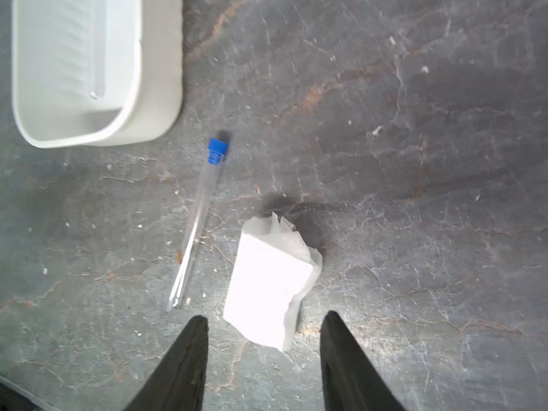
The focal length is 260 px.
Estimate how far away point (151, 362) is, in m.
0.259
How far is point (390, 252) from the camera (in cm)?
18.0
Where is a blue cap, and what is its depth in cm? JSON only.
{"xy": [217, 145], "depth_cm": 22.2}
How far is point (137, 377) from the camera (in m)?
0.265
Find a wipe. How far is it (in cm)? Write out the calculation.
Location: (277, 266)
Edge pixels: (246, 337), (292, 224)
Size in pixels = √((292 − 246)² + (337 − 224)²) = 122 px
Actual size ≈ 8.3 cm
Depth = focal length × actual size / size in pixels = 260 × 8.3 / 122 = 17.7 cm
